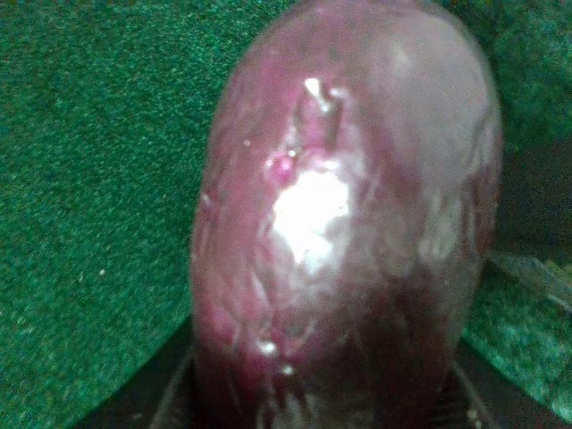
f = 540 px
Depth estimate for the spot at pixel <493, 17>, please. 19.2 cm or so.
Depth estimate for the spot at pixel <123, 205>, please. 18.4 cm or so.
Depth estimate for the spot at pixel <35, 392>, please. 18.8 cm or so.
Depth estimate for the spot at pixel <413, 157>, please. 7.4 cm or so.
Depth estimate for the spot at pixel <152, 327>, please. 18.7 cm or so.
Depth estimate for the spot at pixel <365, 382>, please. 7.7 cm or so.
